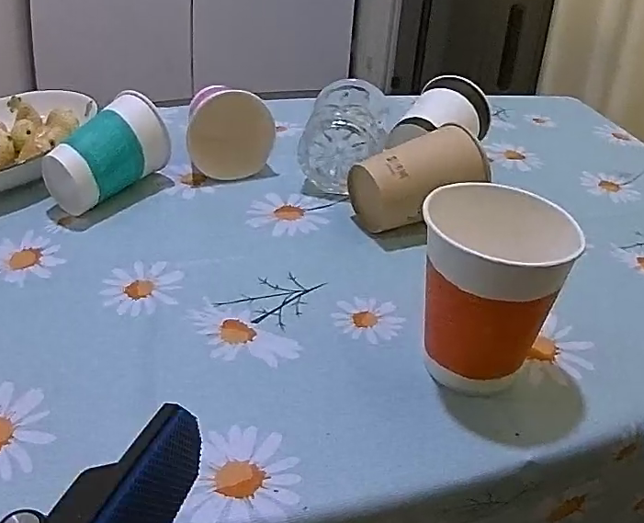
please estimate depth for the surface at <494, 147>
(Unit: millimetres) It's about 551 mm away.
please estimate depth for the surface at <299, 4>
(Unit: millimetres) It's about 1597 mm away.
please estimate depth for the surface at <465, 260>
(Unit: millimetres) It's about 234 mm away.
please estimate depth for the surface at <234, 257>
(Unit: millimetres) It's about 380 mm away.
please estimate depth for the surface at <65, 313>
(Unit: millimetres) It's about 328 mm away.
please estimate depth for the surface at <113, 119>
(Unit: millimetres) It's about 416 mm away.
